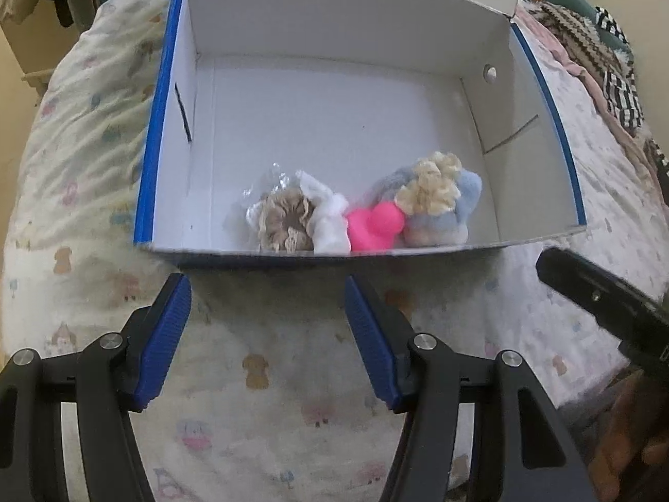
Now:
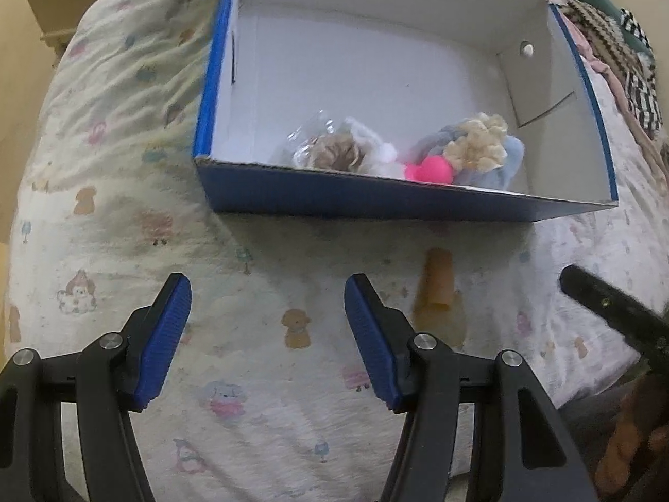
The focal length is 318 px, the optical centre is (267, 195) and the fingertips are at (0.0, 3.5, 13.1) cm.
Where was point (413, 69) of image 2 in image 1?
[370, 109]
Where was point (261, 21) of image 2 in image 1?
[219, 74]
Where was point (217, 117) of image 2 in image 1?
[158, 196]
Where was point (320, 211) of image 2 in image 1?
[275, 265]
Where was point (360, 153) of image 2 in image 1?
[310, 206]
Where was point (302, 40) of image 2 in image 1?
[257, 90]
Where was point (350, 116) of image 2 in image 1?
[300, 170]
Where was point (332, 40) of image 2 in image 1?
[288, 88]
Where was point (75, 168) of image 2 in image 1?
[52, 229]
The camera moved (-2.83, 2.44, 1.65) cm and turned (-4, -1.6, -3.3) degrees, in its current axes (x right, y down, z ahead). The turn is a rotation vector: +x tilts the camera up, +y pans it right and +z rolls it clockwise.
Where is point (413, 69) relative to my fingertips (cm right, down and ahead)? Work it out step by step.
Same point in image 1: (370, 109)
Lens distortion: too large to triangulate
Estimated depth ~ 28.0 cm
Right of the camera ~ 14.9 cm
Down from the camera ~ -12.8 cm
Offset = (right, down, depth) - fingertips = (14.9, -12.8, 28.0) - (0.0, 3.5, 13.1) = (14.9, -16.3, 14.9) cm
Between the fingers? no
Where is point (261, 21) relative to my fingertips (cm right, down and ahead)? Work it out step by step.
Same point in image 1: (219, 74)
Lens distortion: too large to triangulate
Estimated depth ~ 28.0 cm
Right of the camera ~ -0.5 cm
Down from the camera ~ -17.1 cm
Offset = (right, down, depth) - fingertips = (-0.5, -17.1, 28.0) - (0.0, 3.5, 13.1) = (-0.5, -20.6, 14.9) cm
Between the fingers? no
